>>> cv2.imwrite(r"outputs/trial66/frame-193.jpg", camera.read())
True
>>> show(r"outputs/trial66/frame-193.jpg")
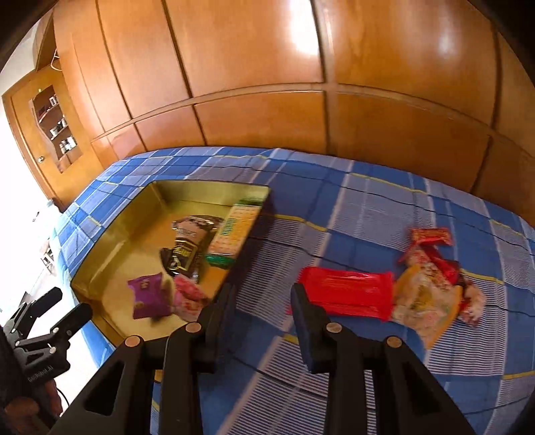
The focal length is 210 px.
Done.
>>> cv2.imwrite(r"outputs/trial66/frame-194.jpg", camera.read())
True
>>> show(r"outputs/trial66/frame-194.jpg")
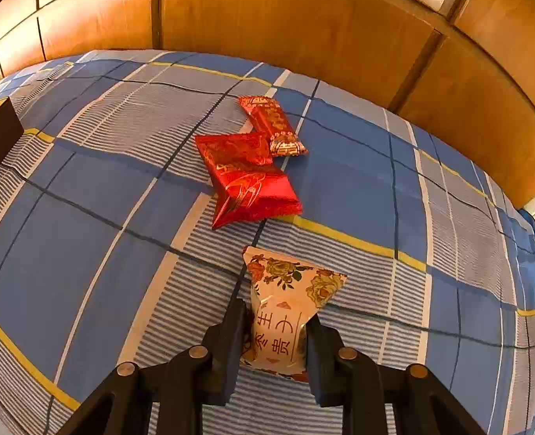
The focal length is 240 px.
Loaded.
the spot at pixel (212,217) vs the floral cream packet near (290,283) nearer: The floral cream packet near (290,283)
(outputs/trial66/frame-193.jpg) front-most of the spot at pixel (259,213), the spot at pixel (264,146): The spot at pixel (259,213)
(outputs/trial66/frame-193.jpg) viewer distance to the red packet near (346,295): 206 mm
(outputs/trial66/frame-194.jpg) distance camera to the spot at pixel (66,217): 124 mm
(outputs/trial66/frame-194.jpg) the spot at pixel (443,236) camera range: 174 mm
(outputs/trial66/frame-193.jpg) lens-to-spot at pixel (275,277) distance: 246 mm
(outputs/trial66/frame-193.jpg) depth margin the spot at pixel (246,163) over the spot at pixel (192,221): 139 mm
